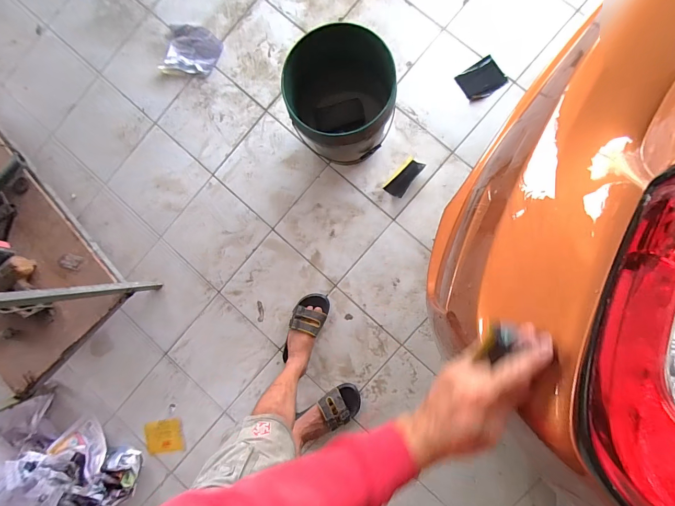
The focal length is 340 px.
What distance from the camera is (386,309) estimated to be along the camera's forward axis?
114.5 cm

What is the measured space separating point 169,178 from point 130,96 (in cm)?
35.1

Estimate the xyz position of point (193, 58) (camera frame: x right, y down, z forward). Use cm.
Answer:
(-53.1, -71.5, 123.5)

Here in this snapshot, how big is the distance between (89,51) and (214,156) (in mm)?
694

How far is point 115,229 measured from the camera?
50.24 inches

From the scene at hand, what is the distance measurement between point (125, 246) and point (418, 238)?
1.08 meters

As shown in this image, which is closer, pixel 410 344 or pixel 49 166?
pixel 410 344

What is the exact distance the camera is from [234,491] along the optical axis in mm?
305

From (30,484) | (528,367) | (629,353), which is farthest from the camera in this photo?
(30,484)

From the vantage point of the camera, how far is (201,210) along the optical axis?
1.23m

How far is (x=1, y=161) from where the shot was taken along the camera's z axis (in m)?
1.19

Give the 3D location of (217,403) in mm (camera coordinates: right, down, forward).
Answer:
(-435, 547, 1214)

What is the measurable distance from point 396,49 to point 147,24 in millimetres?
937

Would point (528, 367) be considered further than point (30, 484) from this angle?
No

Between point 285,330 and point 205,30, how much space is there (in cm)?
113.7

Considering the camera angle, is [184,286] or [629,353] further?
[184,286]

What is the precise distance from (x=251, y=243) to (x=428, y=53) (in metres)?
0.90

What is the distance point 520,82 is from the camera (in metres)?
1.10

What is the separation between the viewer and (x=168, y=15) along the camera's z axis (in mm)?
1248

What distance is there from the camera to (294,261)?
117.9 cm

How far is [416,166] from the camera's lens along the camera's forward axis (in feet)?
3.66

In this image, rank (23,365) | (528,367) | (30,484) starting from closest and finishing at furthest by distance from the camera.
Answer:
(528,367) < (30,484) < (23,365)

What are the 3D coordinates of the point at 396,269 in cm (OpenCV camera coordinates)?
(20.1, 5.7, 114.5)
